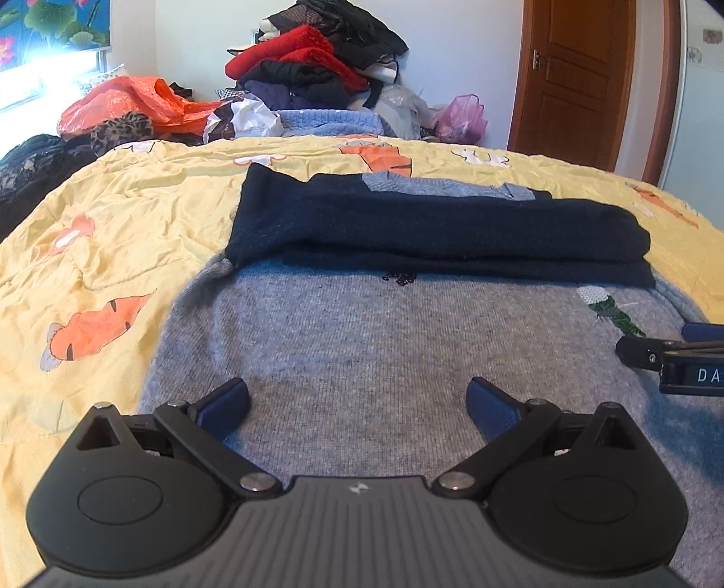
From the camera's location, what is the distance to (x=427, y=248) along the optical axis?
218 mm

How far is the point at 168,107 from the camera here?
1.950 feet

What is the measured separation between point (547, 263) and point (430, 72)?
216.2 cm

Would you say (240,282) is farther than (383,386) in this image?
Yes

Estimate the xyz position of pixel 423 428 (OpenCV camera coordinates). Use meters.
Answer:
(0.027, 0.053, 0.130)

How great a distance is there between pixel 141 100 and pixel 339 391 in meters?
0.861

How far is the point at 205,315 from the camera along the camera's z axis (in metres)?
0.175

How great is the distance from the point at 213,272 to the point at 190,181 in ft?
0.744

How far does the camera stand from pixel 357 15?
134.1 cm

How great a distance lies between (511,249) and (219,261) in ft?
0.659

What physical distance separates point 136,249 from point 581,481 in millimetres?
309

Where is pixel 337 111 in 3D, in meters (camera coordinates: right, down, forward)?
(-0.049, -0.453, 0.723)

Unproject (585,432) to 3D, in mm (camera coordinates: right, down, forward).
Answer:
(60, 35, 69)

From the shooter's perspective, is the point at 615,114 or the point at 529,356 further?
the point at 615,114

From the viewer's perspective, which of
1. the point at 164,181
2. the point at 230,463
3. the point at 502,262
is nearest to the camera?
the point at 230,463

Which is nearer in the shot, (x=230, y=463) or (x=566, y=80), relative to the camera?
(x=230, y=463)

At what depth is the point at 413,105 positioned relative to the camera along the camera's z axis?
1592mm

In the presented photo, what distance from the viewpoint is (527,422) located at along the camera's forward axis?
0.079 m

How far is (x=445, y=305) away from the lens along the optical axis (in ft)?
0.635

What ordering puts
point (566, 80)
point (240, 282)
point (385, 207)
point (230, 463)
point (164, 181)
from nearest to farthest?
point (230, 463)
point (240, 282)
point (385, 207)
point (164, 181)
point (566, 80)

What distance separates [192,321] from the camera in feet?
0.544

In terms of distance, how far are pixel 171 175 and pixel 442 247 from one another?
0.336m

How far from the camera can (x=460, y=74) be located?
1.775m
